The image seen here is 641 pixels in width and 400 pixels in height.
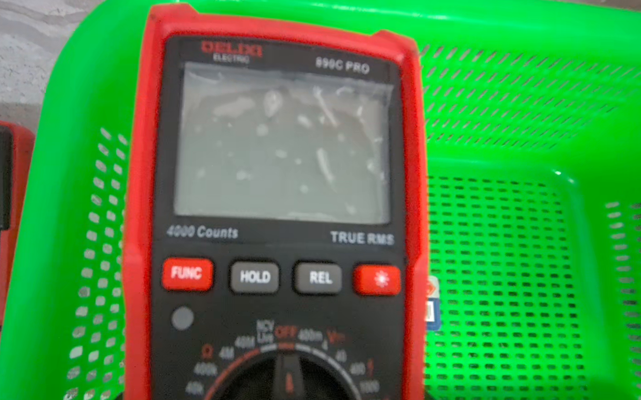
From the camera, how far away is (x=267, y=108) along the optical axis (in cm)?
7.5

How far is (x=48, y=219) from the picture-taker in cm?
9.8

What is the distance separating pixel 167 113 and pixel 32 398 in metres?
0.10

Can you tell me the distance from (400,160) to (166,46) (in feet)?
0.20

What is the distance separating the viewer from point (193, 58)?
7.2 centimetres

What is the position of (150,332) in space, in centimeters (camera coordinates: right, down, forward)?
(-3.6, 2.6, 5.8)

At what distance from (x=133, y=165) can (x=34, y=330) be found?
0.08m

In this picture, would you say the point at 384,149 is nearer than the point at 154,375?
No

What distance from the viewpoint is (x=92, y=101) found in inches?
4.73

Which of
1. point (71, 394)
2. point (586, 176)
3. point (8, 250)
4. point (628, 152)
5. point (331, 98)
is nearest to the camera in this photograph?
point (331, 98)

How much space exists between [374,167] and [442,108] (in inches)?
5.85

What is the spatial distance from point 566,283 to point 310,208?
10.05 inches

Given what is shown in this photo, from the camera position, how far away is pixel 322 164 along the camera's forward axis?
0.248 ft

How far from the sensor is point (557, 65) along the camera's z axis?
0.19 meters

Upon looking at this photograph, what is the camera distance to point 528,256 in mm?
247

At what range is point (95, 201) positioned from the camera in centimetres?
12.1

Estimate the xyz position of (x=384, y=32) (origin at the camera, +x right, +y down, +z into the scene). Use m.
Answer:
(0.015, -0.040, 0.085)

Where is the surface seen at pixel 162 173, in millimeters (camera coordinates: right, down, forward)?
(-36, -6, 65)

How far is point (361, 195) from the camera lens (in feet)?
0.25

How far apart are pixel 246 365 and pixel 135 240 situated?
35 millimetres

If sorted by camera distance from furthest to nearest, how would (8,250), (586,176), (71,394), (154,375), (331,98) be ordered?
1. (586,176)
2. (8,250)
3. (71,394)
4. (331,98)
5. (154,375)

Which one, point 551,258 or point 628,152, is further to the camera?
point 551,258

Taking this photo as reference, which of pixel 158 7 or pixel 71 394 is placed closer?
pixel 158 7
